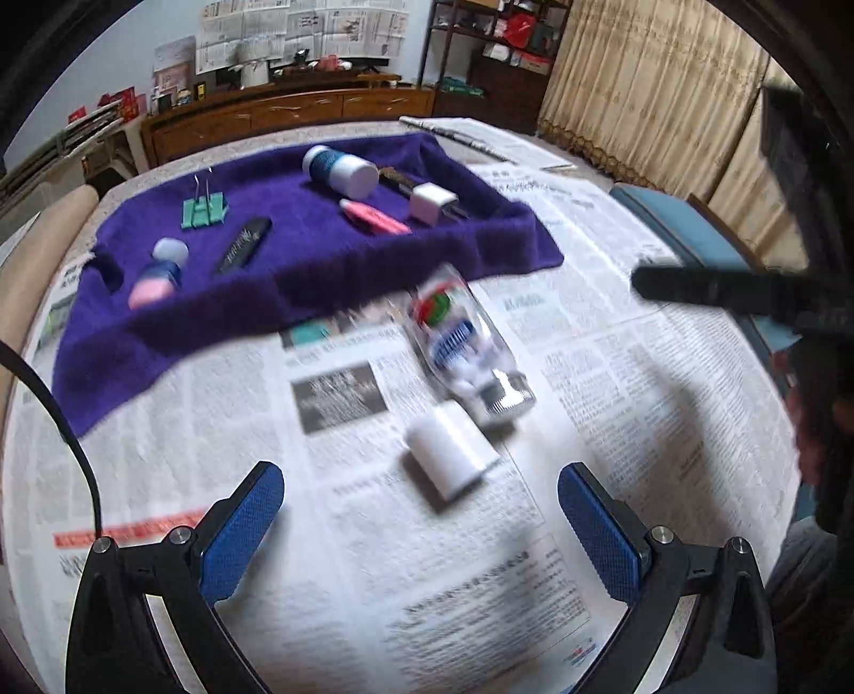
- To back away from the green binder clip, should the gripper move toward the right or left side of the image?
(1) left
(2) right
- 2
- A laser rangefinder at the camera fires one pulse that strikes both the plastic bottle at (460, 345) and the green binder clip. Does the reflection off the plastic bottle at (460, 345) come back later?
(1) yes
(2) no
- 2
- Sorting the image centre and the green binder clip by x descending, which comes first, the object or the centre?
(1) the centre
(2) the object
- 1
- If this were one lens of a stereo pair, which would show the larger disparity between left and right images: the green binder clip or the plastic bottle at (460, 345)?
(1) the green binder clip
(2) the plastic bottle
- 2
